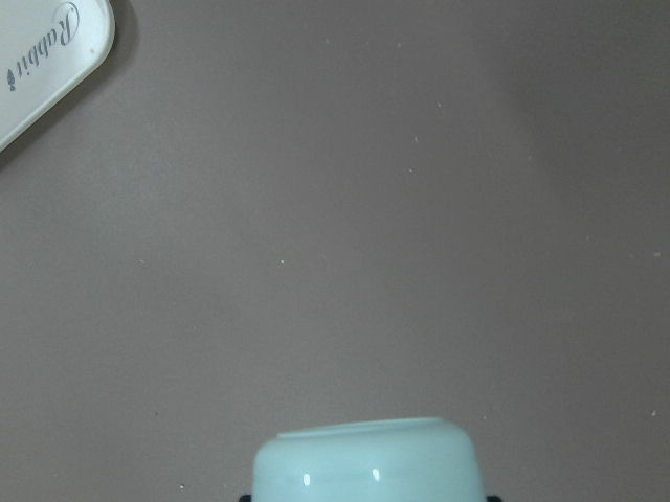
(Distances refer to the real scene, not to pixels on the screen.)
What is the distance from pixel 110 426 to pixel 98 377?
41 mm

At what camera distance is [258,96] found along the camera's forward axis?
33.1cm

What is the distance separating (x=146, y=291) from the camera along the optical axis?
1.214ft

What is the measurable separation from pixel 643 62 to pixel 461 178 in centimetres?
11.6

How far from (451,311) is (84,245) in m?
0.283

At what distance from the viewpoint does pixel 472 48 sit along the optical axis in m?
0.292

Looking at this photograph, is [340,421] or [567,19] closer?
[567,19]

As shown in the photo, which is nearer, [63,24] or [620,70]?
[620,70]

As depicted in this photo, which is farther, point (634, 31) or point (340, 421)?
point (340, 421)

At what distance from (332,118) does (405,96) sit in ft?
0.161

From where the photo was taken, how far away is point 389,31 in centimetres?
30.4

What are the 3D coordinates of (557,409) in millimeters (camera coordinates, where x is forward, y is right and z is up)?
(300, 137, -96)

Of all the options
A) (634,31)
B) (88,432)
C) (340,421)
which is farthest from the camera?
(88,432)

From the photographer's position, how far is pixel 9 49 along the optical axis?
1.208 ft

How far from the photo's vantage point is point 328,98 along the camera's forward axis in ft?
1.045

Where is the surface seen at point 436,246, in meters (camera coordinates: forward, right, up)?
(0.310, 0.064, 0.005)

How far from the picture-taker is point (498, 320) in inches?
11.98

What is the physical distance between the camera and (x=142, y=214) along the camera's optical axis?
364mm

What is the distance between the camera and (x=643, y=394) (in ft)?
0.938

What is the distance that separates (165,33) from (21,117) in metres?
0.134

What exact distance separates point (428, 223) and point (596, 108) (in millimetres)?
115

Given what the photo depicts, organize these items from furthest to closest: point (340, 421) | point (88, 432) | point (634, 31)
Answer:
point (88, 432) → point (340, 421) → point (634, 31)

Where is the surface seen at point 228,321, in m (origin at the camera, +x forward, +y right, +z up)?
(0.354, -0.078, -0.049)
